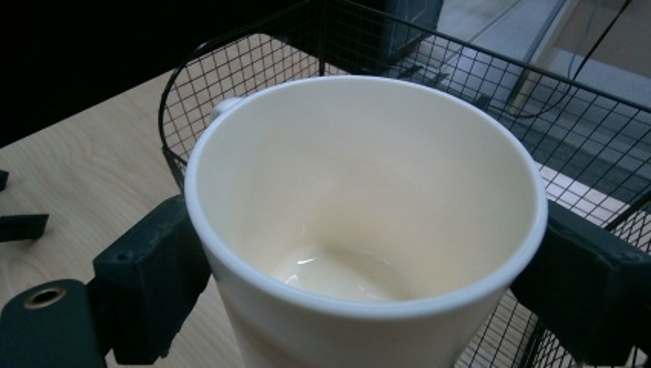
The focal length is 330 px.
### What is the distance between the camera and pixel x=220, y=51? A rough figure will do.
0.58 meters

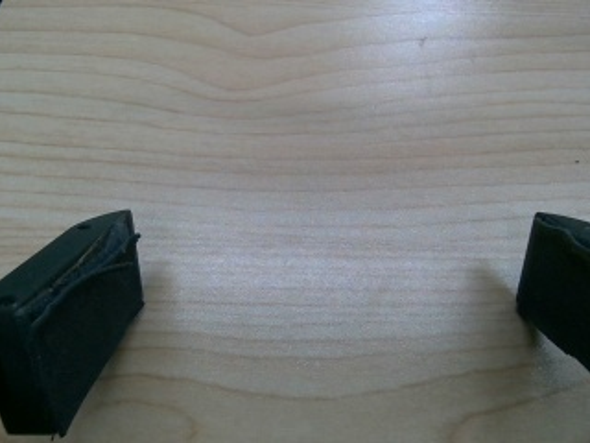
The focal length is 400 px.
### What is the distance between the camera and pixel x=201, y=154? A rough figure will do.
0.11 meters

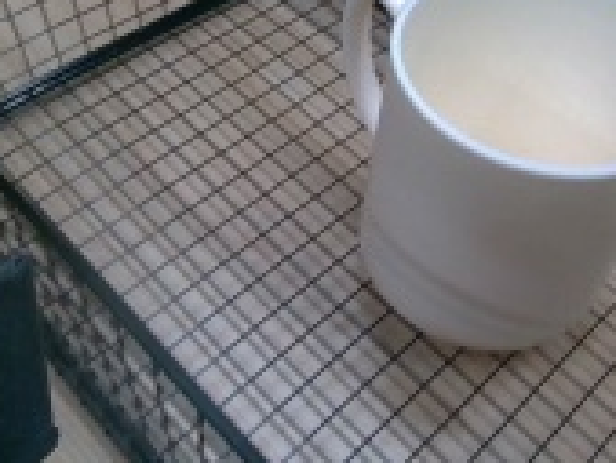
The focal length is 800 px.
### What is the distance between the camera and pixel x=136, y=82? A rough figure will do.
0.33 meters

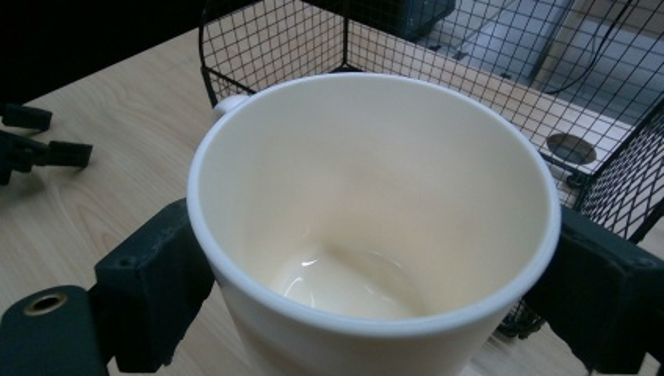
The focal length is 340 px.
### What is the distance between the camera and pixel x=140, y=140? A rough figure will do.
0.38 meters

